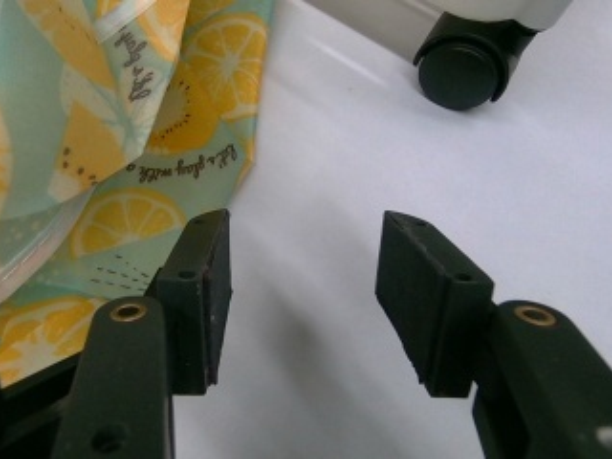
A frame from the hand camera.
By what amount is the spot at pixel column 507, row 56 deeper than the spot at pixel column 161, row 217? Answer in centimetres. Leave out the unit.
3.0

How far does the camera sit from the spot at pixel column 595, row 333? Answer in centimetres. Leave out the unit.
14.3

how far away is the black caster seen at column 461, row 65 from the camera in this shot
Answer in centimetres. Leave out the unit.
16.2

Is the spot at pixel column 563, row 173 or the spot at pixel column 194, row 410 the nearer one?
spot at pixel column 194, row 410

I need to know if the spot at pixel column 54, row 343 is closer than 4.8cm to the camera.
no

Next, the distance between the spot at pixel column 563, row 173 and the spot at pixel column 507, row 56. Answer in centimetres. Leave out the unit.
5.1

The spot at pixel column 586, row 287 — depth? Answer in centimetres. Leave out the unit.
15.0

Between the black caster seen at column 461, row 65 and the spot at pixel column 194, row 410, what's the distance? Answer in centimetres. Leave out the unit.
15.3

